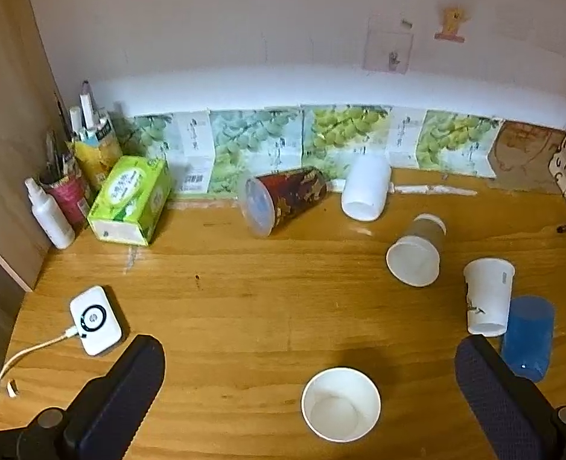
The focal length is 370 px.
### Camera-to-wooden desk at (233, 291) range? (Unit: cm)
48.1

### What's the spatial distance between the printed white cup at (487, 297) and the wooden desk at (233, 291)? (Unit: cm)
32.5

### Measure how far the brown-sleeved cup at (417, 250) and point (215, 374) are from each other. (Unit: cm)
29.1

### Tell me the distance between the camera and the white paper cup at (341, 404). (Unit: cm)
32.6

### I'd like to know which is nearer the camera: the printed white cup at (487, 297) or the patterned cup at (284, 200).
printed white cup

